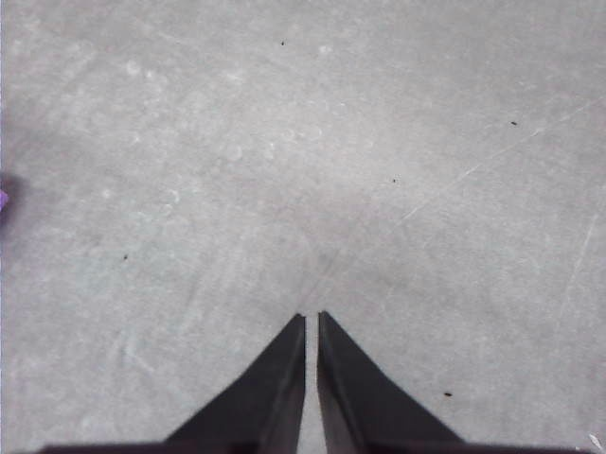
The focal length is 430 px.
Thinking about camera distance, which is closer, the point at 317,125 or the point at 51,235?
the point at 51,235

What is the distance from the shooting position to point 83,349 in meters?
0.287

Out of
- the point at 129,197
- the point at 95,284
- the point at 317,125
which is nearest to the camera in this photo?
the point at 95,284

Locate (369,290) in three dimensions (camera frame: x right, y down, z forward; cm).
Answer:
(4.4, 4.9, 31.9)

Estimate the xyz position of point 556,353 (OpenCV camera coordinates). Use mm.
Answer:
(178, 93, 313)

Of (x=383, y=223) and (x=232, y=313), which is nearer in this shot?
(x=232, y=313)

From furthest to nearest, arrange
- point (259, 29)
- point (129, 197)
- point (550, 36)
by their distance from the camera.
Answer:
point (550, 36)
point (259, 29)
point (129, 197)

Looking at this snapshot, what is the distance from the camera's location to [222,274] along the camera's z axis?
0.315 metres

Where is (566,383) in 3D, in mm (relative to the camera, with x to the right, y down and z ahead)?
(181, 112, 305)

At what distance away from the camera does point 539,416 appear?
0.969 feet

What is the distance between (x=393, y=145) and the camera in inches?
14.61

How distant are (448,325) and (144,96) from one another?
309 millimetres

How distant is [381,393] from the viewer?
8.1cm

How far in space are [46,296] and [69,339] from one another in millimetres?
35

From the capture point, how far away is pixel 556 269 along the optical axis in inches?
13.33

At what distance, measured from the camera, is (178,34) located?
0.398 meters

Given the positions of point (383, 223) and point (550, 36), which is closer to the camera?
point (383, 223)

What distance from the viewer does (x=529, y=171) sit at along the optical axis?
372mm

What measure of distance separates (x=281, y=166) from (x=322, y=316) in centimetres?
24.4

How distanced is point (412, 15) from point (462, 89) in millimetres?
98

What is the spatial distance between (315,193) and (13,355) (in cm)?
23.8

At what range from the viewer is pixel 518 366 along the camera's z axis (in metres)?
0.307

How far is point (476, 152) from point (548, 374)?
0.185m
